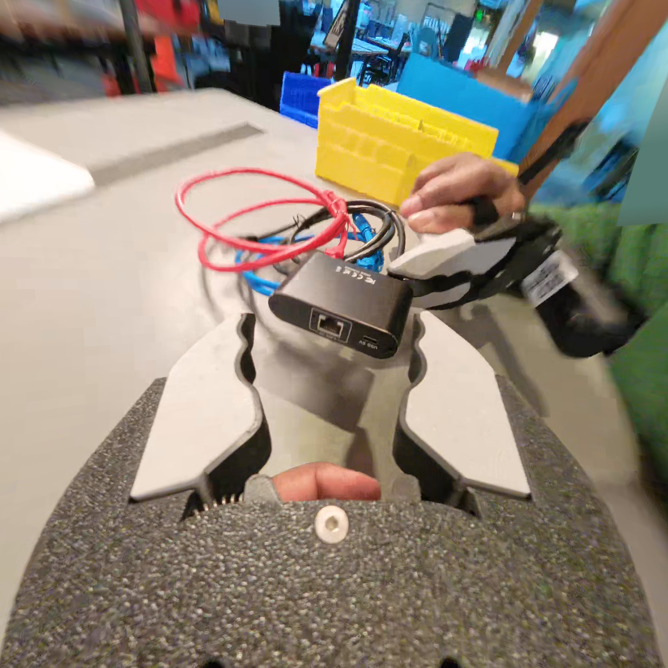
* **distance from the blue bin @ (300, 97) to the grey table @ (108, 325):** 0.718 meters
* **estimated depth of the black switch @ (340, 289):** 0.159 meters
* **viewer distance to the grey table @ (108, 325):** 0.194 meters
